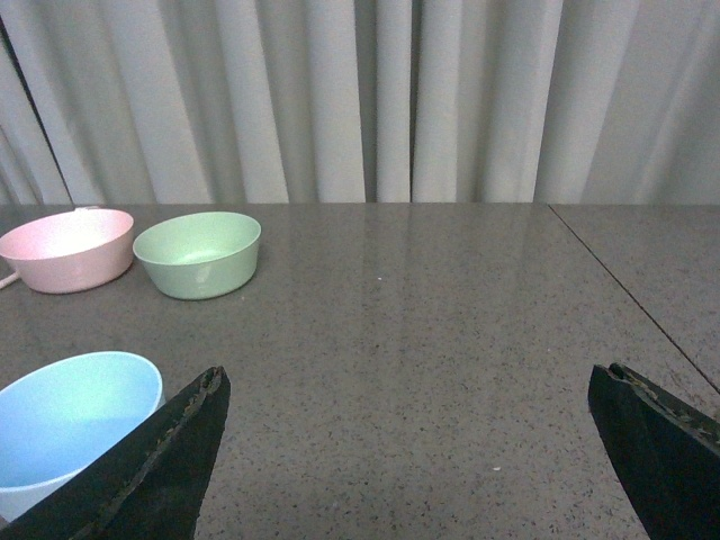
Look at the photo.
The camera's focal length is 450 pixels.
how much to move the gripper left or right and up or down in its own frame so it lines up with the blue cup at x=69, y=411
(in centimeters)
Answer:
Left by 16.1 cm and down by 10.9 cm
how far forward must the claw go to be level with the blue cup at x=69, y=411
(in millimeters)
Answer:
90 mm
